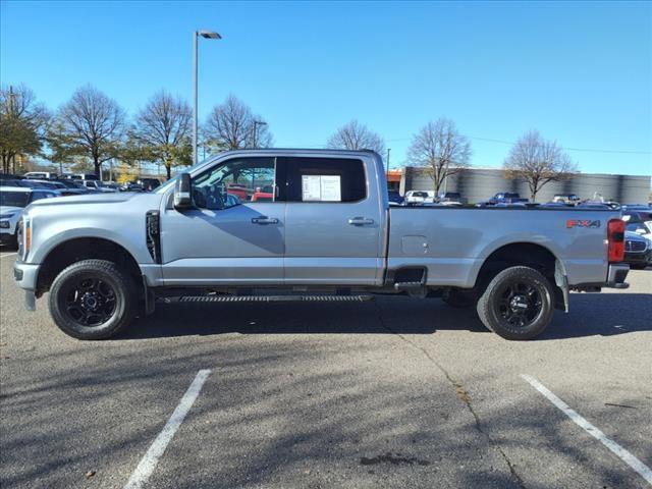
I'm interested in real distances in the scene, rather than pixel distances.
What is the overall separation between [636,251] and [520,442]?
11681 millimetres

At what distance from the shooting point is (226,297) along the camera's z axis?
549 cm

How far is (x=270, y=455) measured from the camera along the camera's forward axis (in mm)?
3131

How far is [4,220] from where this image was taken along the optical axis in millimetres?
13016

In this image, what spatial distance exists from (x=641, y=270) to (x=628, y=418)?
422 inches

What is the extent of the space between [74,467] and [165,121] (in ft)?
166

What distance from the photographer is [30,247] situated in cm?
533

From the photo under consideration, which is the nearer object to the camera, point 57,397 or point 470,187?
point 57,397

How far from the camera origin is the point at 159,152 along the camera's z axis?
157 ft

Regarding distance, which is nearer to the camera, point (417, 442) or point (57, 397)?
point (417, 442)

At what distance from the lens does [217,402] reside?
390 cm

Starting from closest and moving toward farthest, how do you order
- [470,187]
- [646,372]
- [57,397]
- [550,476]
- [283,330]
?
[550,476] < [57,397] < [646,372] < [283,330] < [470,187]

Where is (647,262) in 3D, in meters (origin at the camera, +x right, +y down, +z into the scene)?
(8.37, 0.46, 13.26)

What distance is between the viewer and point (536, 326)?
568 cm

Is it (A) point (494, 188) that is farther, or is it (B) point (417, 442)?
(A) point (494, 188)

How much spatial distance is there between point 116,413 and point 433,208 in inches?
143

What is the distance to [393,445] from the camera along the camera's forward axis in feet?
10.7

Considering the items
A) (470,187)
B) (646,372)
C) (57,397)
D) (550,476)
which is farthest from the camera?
(470,187)

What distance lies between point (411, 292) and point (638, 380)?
2.26 meters

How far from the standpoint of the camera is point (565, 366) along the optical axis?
4914mm

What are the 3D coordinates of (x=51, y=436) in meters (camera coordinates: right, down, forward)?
(-1.81, 1.27, 3.36)

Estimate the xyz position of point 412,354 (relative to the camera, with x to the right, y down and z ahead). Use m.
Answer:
(0.87, 1.11, 5.14)

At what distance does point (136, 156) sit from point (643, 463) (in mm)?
50859
